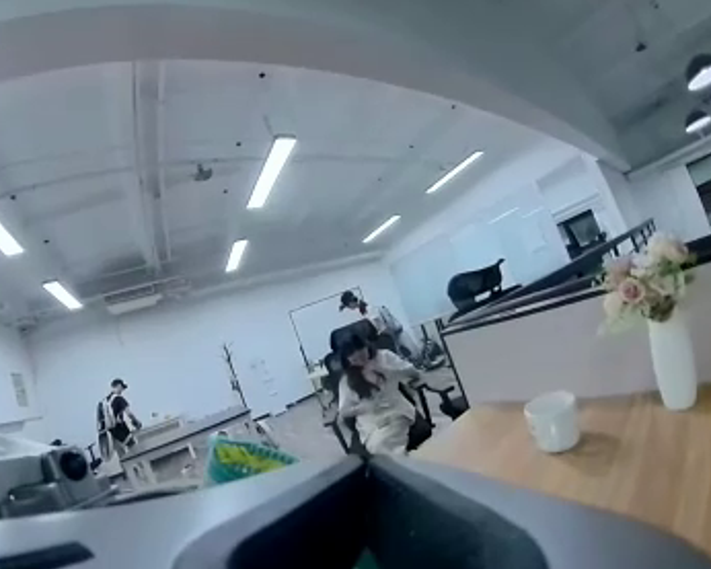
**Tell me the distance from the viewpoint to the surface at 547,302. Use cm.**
Maybe 65.5 cm.

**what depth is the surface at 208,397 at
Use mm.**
4758 mm or so.

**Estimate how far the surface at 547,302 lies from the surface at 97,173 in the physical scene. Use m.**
Around 3.691 m, point to point.

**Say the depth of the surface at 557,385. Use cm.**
Roughly 64.5 cm.

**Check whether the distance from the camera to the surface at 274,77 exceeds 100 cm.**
Yes

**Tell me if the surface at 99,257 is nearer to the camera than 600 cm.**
Yes

